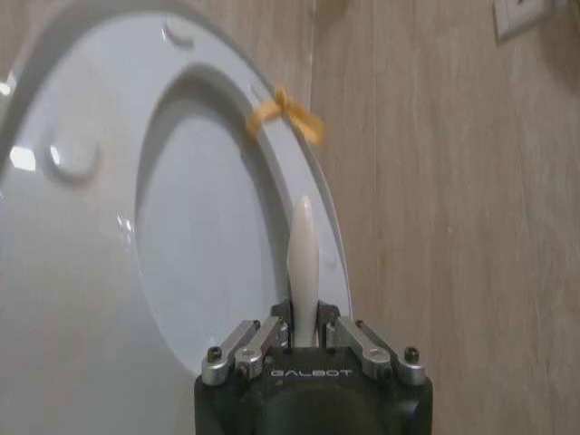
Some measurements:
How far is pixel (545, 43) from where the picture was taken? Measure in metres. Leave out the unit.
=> 0.574
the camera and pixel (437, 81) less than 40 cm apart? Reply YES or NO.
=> NO
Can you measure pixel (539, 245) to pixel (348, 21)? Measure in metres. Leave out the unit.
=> 0.770
